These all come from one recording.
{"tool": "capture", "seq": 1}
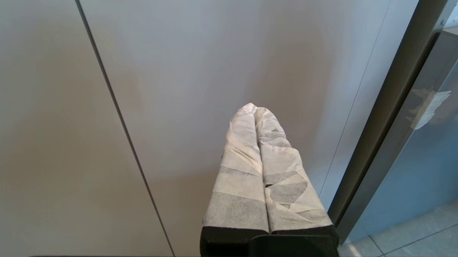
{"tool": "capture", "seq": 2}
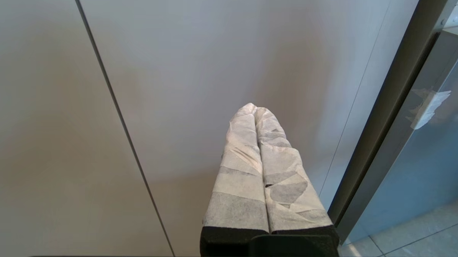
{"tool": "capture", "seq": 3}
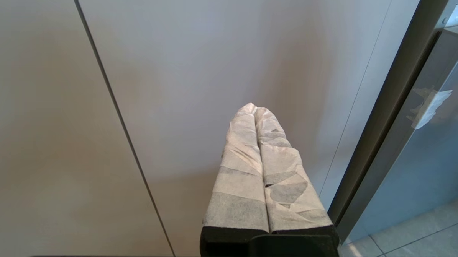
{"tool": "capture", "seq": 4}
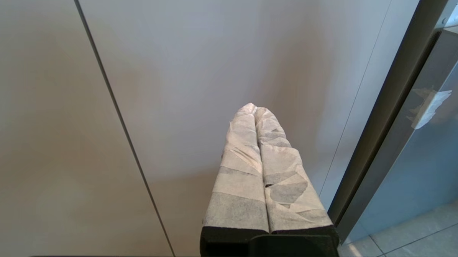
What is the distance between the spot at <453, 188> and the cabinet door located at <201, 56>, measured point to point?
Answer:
41.5 inches
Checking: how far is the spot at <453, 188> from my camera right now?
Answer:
35.0 inches
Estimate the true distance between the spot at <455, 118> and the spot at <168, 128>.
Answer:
24.3 inches
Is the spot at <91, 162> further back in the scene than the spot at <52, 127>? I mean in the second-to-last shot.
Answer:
yep
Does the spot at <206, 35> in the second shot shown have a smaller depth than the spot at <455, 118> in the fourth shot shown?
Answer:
yep
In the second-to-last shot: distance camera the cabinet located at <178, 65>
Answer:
13.2 inches
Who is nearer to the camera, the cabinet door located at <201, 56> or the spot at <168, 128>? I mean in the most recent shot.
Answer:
the cabinet door located at <201, 56>
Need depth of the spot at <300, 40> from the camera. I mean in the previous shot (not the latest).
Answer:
15.0 inches
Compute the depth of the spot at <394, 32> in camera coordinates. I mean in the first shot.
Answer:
17.5 inches
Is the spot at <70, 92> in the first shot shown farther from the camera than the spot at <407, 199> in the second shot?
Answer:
nope
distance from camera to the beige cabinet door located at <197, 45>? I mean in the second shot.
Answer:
13.0 inches
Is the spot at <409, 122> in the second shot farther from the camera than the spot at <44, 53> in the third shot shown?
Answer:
yep
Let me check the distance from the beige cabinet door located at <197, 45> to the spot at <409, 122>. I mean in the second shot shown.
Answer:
18.7 inches
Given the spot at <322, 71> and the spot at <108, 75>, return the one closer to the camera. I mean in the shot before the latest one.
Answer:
the spot at <108, 75>
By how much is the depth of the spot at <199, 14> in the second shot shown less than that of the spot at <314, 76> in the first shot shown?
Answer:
5.3 inches
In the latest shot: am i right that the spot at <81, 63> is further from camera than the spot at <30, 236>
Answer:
nope
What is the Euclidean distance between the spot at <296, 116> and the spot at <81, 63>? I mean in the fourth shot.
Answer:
14.2 inches
